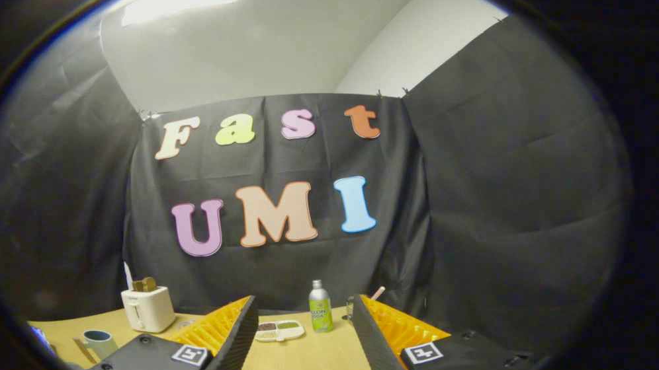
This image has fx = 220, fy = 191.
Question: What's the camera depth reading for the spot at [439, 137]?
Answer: Close to 1003 millimetres.

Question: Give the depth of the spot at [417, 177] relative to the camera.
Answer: I'd say 1122 millimetres.

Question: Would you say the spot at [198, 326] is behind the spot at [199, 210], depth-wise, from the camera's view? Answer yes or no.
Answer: no

